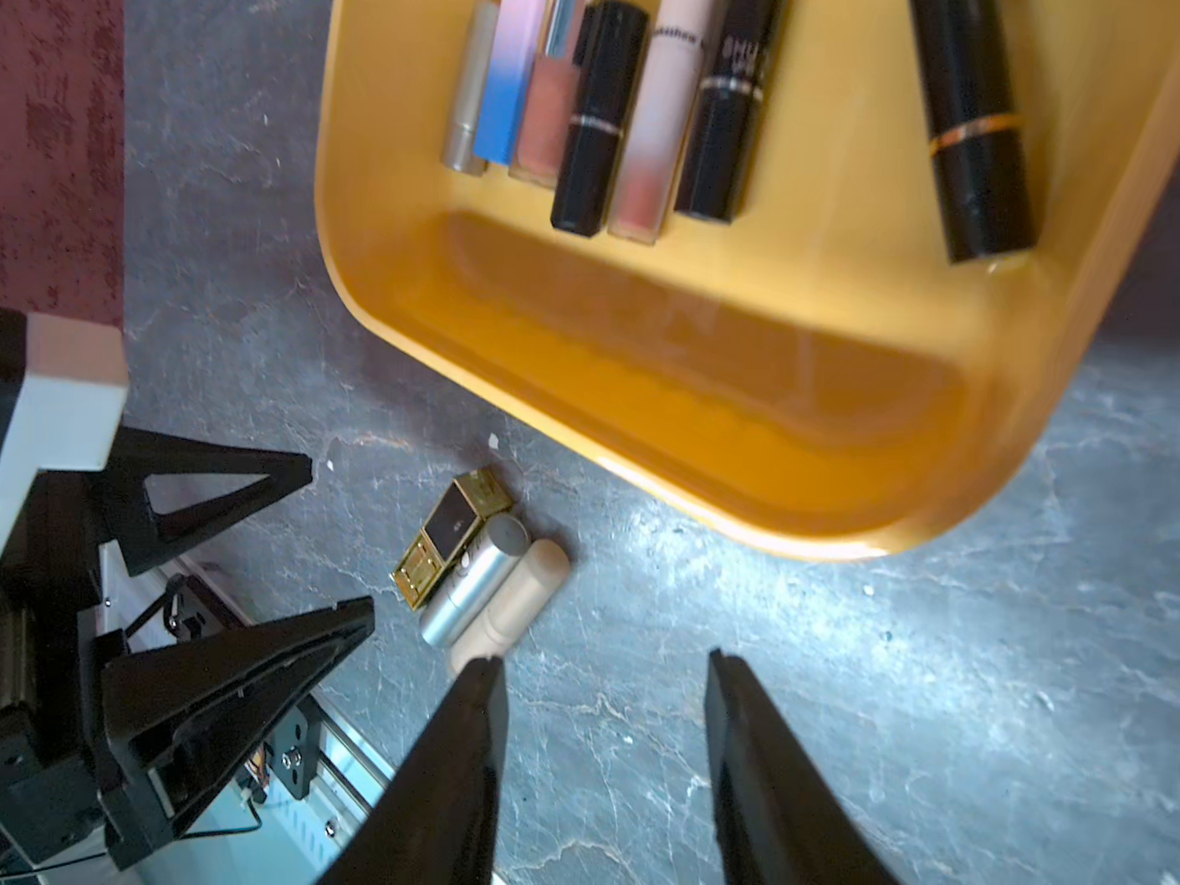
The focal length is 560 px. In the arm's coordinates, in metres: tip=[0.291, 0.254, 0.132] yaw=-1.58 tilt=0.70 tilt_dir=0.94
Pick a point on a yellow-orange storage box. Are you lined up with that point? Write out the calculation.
Yellow-orange storage box: at (674, 480)
Spot straight below the gripper: (802, 504)
Error right in the image: about -0.017 m
Error up in the image: about 0.019 m
Image right, in the arm's axes = (cos(yaw), sin(yaw)) = (cos(-1.58), sin(-1.58)) = (-0.009, -1.000)
Image up, in the arm's axes = (-sin(yaw), cos(yaw)) = (1.000, -0.009)
Move = error right * image right + error up * image up = -0.017 * (-0.009, -1.000) + 0.019 * (1.000, -0.009) = (0.019, 0.017) m
Goal = tip + move = (0.291, 0.254) + (0.019, 0.017) = (0.310, 0.271) m
Distance to move = sqrt(0.019^2 + 0.017^2) = 0.025 m
Lined up (within 0.02 m)? 0.025 >= 0.02, so no
